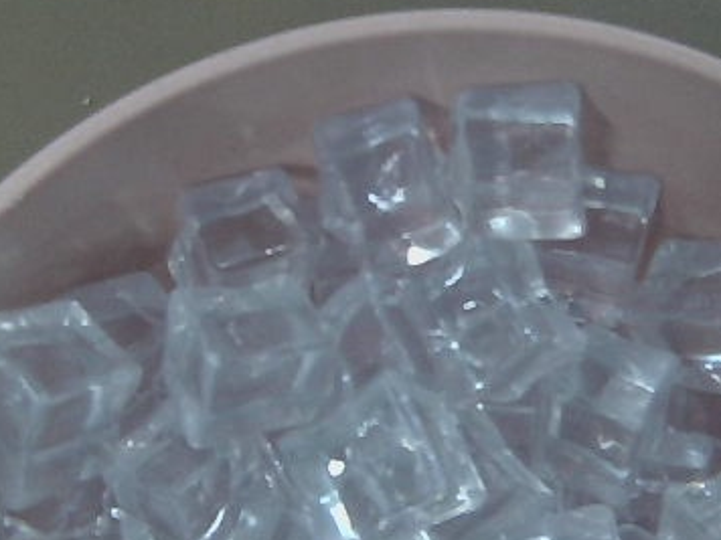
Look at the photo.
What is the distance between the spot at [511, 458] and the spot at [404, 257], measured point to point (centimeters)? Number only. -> 4.0
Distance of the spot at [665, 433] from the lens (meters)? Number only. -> 0.168
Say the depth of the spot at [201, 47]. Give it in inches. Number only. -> 9.6
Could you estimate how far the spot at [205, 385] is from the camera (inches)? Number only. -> 6.5
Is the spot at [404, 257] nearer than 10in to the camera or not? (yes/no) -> Yes
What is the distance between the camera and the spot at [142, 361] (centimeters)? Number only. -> 16.4
